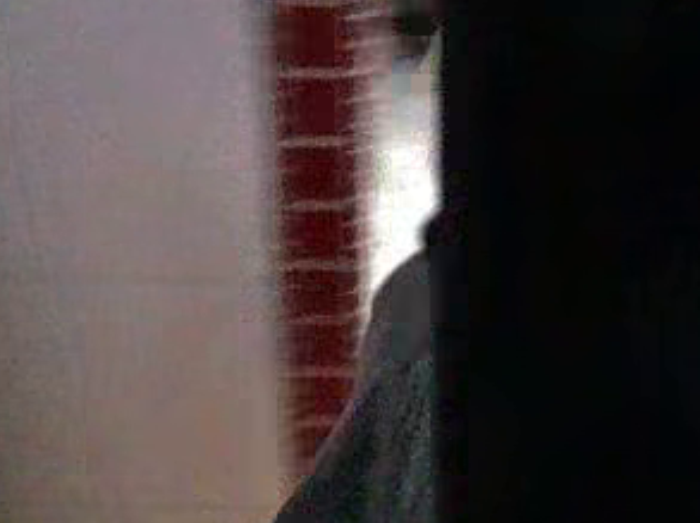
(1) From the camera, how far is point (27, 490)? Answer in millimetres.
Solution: 834
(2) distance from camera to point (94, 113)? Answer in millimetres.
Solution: 672
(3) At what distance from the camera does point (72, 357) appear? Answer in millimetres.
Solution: 769
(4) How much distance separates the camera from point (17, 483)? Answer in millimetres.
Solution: 832
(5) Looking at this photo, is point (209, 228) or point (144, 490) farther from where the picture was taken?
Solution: point (144, 490)
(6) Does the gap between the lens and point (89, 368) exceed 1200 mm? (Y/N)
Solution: N
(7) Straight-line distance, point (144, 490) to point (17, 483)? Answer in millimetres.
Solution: 103
